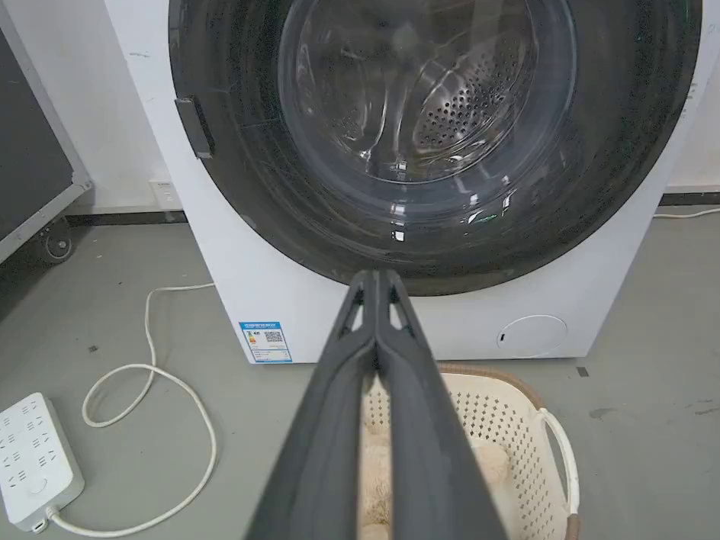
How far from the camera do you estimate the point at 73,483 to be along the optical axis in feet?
1.897

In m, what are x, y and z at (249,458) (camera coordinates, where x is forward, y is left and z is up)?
(0.597, 0.173, -0.295)

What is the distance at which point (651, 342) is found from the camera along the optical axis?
672 millimetres

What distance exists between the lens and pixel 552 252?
1.437 feet

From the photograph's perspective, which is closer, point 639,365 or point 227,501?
point 227,501

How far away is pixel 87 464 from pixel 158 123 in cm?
56.3

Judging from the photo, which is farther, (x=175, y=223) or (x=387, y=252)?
(x=175, y=223)

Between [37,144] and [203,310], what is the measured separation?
2.052ft

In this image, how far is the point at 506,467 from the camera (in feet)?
1.654

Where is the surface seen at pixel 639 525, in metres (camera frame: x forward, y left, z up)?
(0.461, -0.372, -0.343)

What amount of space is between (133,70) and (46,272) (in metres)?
0.964

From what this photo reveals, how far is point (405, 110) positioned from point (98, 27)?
87.3 centimetres

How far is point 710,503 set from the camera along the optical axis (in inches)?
18.28

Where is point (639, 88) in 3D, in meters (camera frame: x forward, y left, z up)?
(0.323, -0.265, 0.172)

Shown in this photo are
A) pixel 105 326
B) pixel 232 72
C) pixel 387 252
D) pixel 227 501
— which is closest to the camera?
pixel 232 72

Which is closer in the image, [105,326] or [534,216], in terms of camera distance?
[534,216]

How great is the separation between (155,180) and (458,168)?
94.7 centimetres

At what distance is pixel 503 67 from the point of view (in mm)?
393

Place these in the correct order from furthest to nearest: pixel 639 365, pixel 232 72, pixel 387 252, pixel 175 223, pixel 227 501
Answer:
1. pixel 175 223
2. pixel 639 365
3. pixel 227 501
4. pixel 387 252
5. pixel 232 72

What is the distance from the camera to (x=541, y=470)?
1.414ft

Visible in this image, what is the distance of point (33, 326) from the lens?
899 millimetres

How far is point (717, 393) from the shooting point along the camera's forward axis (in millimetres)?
580

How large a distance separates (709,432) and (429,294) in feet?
1.681
